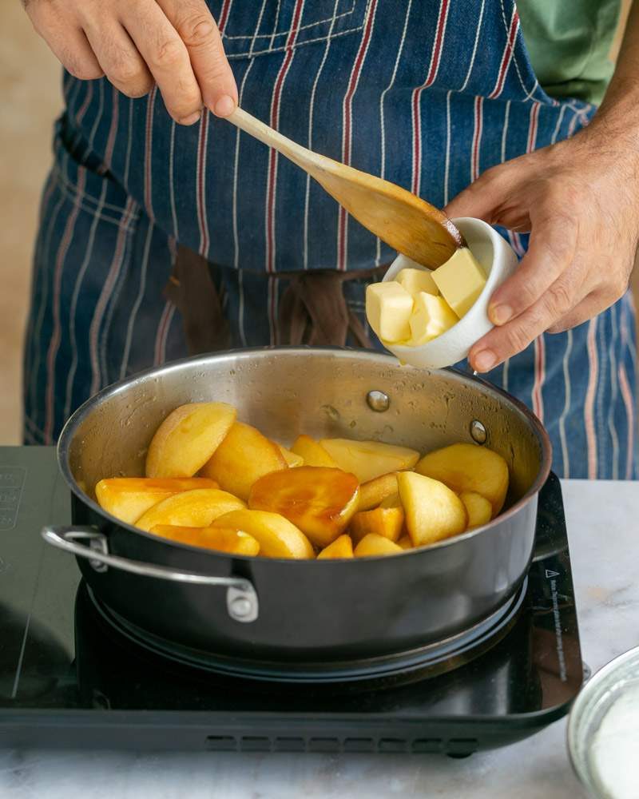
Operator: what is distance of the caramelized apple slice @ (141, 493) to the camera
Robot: 899 mm
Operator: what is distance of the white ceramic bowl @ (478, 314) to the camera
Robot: 900 mm
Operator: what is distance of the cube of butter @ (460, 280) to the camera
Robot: 910 mm
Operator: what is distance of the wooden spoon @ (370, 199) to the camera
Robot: 957 mm
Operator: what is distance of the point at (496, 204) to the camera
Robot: 1037 mm
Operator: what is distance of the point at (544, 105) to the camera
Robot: 1139 mm
